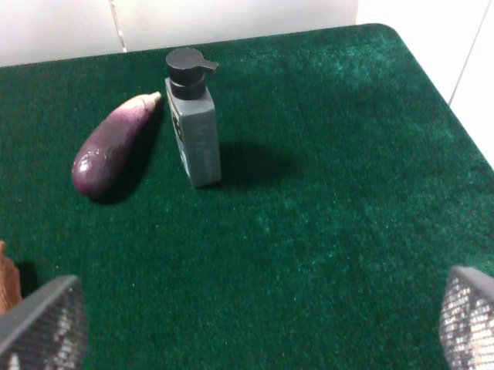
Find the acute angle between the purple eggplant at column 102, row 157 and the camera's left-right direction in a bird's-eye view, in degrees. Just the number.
72
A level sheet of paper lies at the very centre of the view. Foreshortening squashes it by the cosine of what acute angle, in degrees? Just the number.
40
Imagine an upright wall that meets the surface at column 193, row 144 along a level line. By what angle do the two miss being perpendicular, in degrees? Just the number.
88
